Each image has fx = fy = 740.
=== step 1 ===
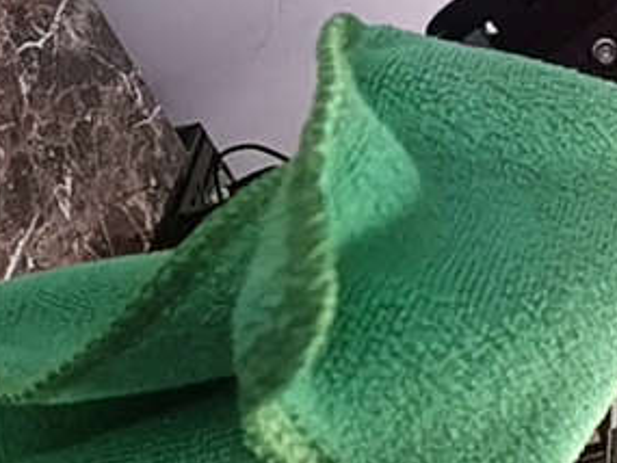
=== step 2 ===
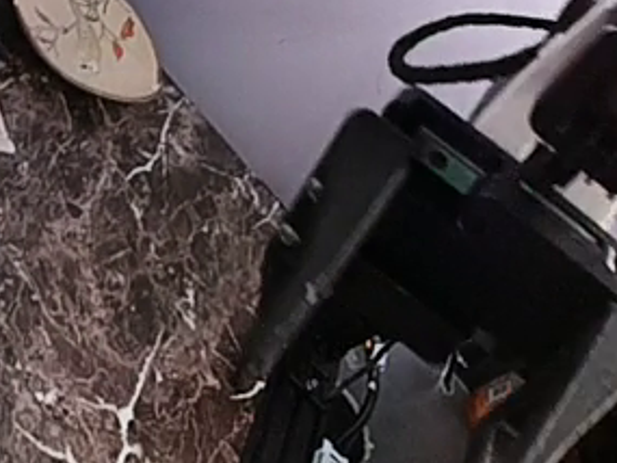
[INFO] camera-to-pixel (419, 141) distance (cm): 21.0
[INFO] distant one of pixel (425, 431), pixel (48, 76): pixel (425, 431)
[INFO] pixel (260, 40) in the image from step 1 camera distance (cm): 86.6
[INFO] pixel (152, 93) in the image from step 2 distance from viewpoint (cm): 74.2
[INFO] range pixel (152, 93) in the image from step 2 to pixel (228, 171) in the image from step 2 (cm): 13.8
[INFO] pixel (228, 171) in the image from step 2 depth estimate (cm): 83.7
